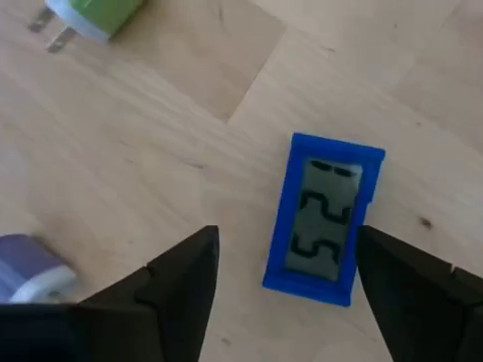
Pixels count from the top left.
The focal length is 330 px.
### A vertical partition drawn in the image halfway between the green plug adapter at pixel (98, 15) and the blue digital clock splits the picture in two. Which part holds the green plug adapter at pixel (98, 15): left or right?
left

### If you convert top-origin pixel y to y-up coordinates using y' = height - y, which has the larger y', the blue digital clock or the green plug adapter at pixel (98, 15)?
the green plug adapter

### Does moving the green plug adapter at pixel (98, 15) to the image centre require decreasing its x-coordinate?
no

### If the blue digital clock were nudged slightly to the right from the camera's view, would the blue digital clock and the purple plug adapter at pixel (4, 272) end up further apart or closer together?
further apart

